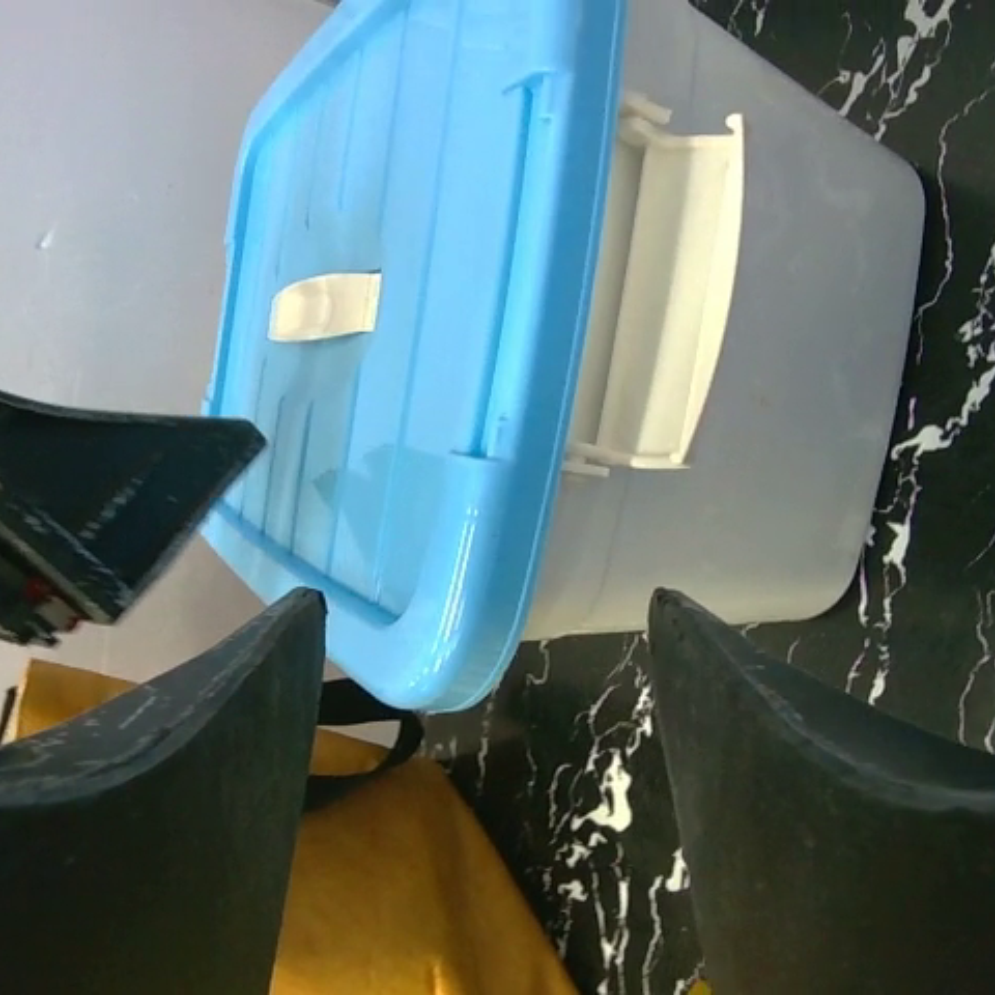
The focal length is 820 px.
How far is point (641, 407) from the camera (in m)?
0.21
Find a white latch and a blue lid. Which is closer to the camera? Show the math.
White latch: at (664, 280), depth ≈ 20.4 cm
Blue lid: at (430, 150), depth ≈ 24.1 cm
Comparison: 20.4 < 24.1
Answer: white latch
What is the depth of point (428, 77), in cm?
24.6
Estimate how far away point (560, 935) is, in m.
0.44
